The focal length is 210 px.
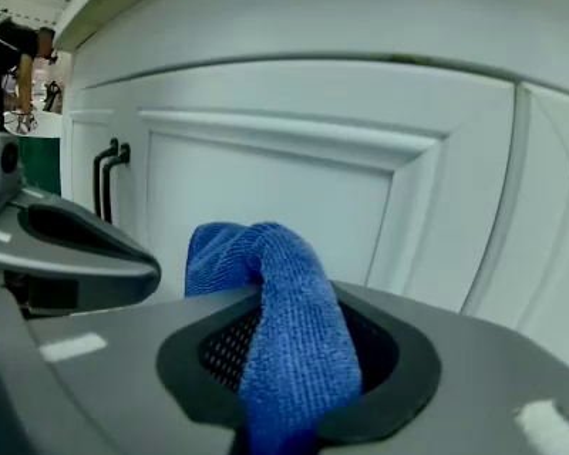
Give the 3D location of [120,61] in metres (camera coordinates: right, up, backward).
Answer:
(-0.185, 0.164, -0.158)

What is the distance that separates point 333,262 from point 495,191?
8.5 cm

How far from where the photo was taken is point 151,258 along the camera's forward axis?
13.0 centimetres

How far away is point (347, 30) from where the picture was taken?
7.1 centimetres

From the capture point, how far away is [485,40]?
0.05m

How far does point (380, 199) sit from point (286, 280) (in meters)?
0.06

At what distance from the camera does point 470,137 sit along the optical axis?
0.211 ft

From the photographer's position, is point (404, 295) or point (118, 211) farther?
point (118, 211)

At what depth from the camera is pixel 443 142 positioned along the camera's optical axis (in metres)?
0.07

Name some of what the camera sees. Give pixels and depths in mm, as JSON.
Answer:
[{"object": "panelled door", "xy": [272, 192], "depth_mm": 120}, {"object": "blue cloth", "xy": [283, 334], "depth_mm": 63}]

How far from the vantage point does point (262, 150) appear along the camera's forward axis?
0.12 m

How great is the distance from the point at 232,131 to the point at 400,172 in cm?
9.5

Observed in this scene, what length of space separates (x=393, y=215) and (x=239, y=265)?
0.255 feet

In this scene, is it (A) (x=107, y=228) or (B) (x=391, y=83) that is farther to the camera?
(A) (x=107, y=228)

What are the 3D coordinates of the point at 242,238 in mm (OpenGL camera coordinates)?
(-21, -6, -109)

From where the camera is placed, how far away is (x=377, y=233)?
0.327 ft

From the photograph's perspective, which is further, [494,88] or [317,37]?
[317,37]

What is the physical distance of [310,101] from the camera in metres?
0.09
